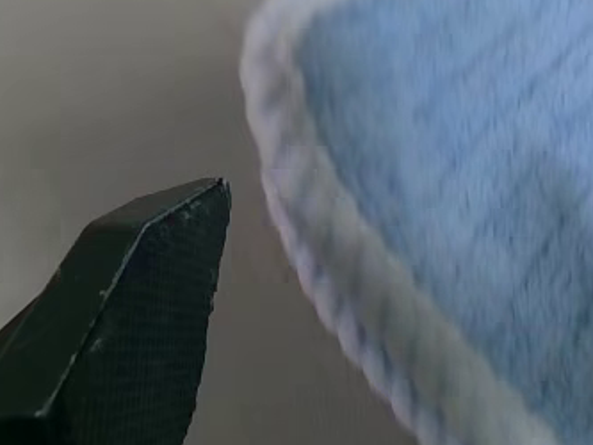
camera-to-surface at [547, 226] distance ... 12 cm
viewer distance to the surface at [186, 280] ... 9 cm
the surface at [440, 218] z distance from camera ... 12 cm
